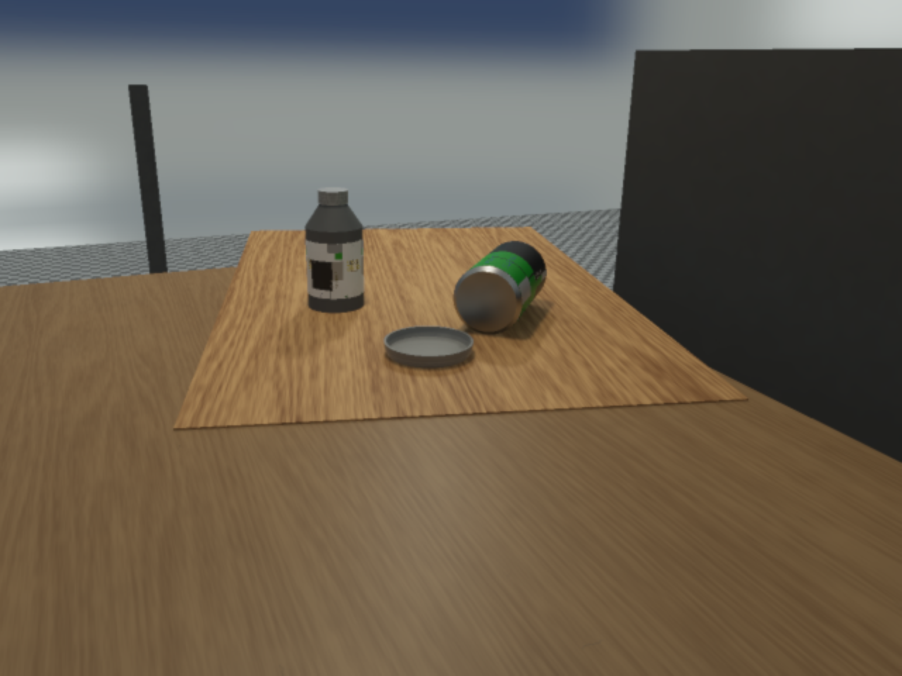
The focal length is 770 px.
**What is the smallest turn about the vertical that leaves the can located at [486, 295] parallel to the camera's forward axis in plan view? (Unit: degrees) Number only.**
18

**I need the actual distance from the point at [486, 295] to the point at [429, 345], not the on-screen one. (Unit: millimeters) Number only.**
74

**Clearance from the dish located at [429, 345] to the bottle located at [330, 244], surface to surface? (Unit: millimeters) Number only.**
102

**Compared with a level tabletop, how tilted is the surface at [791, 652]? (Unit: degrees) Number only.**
0

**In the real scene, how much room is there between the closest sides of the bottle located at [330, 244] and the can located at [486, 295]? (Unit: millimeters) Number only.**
109

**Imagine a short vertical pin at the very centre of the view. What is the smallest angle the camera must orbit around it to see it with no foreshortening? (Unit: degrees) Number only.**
20

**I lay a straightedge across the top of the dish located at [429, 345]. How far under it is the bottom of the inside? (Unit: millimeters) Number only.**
9

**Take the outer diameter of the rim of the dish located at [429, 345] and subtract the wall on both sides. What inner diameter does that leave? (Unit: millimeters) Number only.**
74

